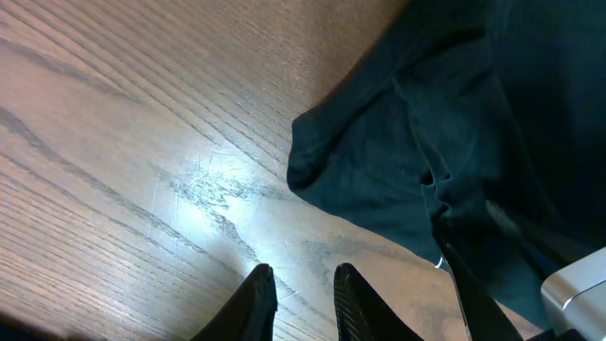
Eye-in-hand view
The spot at x=276, y=182 is how far from the camera?
a) 0.086 m
b) 0.218 m
c) 0.136 m
Answer:
b
Is the spot at x=37, y=85 more than 0.3 m from where the picture was taken?
a) Yes
b) No
Answer:
b
What depth does the camera see the spot at x=239, y=95 at?
a) 0.138 m
b) 0.204 m
Answer:
b
what depth is the spot at x=249, y=243 at
a) 0.467 m
b) 0.228 m
Answer:
b
Checking: how far is the spot at x=186, y=29 from my camera right now?
a) 0.273 m
b) 0.137 m
c) 0.097 m
d) 0.193 m
Answer:
d
